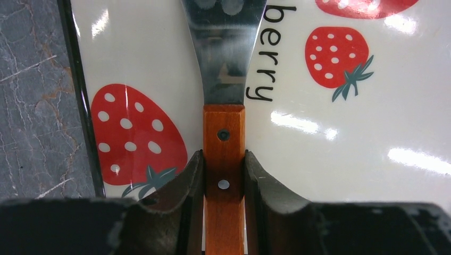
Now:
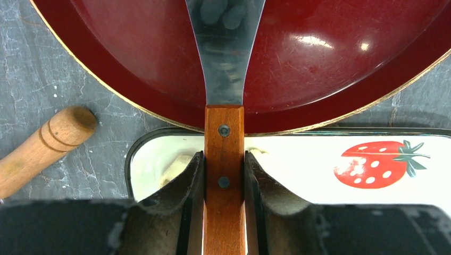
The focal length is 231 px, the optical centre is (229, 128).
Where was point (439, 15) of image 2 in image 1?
out of view
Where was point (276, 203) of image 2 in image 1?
on the gripper
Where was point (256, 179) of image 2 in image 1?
on the gripper
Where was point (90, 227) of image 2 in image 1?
on the gripper
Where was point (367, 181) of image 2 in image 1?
out of view
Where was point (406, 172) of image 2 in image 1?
out of view
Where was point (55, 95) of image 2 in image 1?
out of view
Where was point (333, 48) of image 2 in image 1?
out of view
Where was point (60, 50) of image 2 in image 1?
out of view
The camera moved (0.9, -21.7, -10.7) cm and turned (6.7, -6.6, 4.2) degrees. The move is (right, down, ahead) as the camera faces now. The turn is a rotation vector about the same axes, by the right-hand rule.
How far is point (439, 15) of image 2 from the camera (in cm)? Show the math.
Match in image 1: out of view, so can't triangulate
Depth by eye ≈ 13.8 cm
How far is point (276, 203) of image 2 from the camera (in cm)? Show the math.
Match in image 1: it moves with the camera, so can't triangulate
Depth by eye ≈ 7.1 cm
